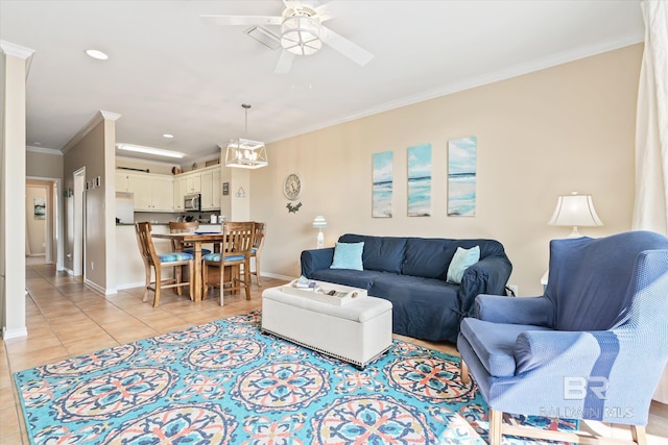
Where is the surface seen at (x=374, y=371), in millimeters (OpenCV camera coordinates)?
(282, 1047, 2188)

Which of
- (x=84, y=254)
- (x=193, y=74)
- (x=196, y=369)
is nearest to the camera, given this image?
(x=196, y=369)

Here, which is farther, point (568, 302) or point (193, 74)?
point (193, 74)

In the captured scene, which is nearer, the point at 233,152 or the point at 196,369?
the point at 196,369

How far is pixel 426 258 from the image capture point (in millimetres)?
3447

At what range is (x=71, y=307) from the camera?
12.6 ft

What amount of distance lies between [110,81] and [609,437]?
16.5 ft

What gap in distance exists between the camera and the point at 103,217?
180 inches

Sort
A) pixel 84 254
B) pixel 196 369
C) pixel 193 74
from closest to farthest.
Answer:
pixel 196 369 < pixel 193 74 < pixel 84 254

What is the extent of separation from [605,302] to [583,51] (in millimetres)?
2436

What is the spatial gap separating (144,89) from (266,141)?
2.48m

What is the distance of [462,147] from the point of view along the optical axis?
351 centimetres

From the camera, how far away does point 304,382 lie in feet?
6.64

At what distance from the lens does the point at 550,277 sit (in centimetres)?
204

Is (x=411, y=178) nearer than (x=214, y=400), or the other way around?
(x=214, y=400)

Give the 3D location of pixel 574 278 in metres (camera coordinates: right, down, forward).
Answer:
(1.44, 0.34, 1.87)

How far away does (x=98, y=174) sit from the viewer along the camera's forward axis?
4762 millimetres

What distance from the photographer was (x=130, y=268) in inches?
198

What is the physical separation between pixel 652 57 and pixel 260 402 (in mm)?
3208

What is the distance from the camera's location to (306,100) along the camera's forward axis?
402 centimetres

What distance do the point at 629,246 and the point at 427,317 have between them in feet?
4.96

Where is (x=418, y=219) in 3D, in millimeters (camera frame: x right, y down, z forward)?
(1049, -39, 3891)

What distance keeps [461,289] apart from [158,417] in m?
2.25
